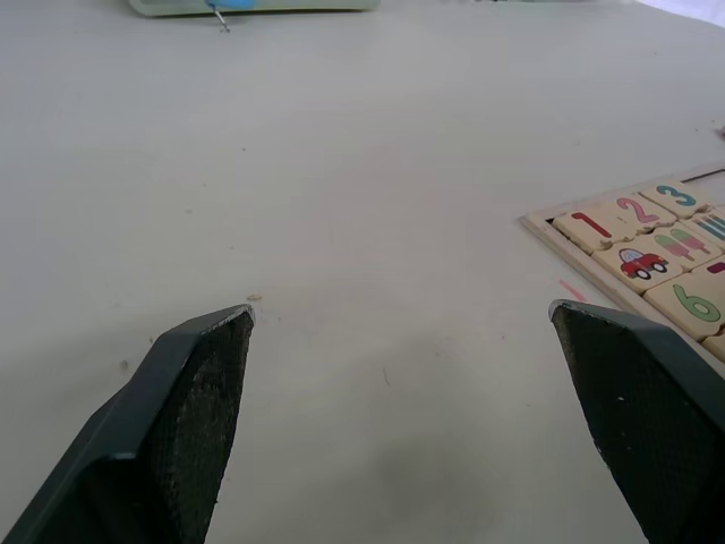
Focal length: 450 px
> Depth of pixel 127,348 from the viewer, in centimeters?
Approx. 14.2 centimeters
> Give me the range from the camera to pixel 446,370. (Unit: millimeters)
Approx. 153 millimeters
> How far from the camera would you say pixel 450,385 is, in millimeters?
Approx. 148 millimeters
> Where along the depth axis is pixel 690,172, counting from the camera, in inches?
Approx. 11.5 inches
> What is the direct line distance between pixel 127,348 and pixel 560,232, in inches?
Approx. 7.7 inches
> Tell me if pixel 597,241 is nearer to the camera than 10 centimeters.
No
